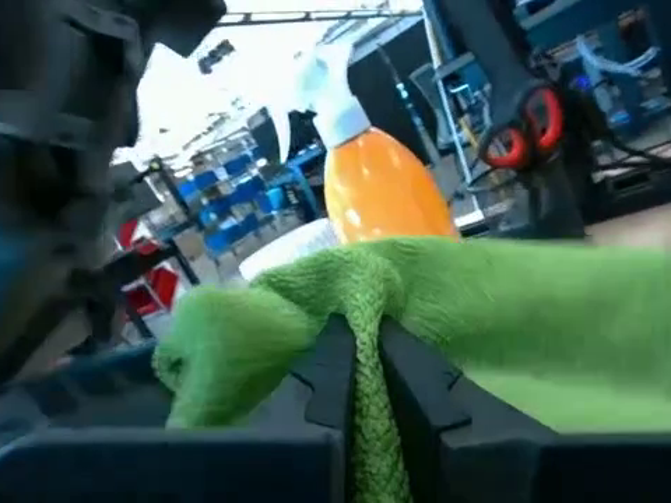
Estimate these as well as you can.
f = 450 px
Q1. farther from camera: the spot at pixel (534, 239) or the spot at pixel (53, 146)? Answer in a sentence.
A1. Of the spot at pixel (534, 239) and the spot at pixel (53, 146), the one sitting further away is the spot at pixel (534, 239).

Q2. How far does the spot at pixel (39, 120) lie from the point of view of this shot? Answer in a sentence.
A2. Measured from the camera, the spot at pixel (39, 120) is 10.4 centimeters away.

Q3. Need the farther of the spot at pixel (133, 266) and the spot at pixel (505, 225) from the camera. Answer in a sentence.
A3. Between the spot at pixel (133, 266) and the spot at pixel (505, 225), the object deeper in the scene is the spot at pixel (133, 266).

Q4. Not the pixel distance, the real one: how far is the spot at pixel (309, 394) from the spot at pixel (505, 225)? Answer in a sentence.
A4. distance from the spot at pixel (309, 394) to the spot at pixel (505, 225) is roughly 41.7 centimeters

